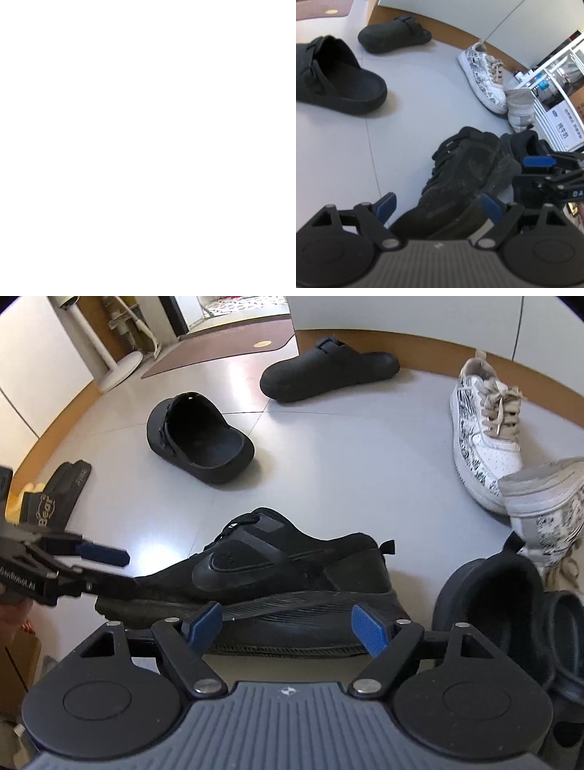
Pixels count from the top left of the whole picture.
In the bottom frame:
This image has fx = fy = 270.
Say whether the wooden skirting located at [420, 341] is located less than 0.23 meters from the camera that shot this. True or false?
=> false
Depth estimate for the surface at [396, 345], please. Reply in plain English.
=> The camera sees the surface at [396, 345] at a depth of 0.445 meters.
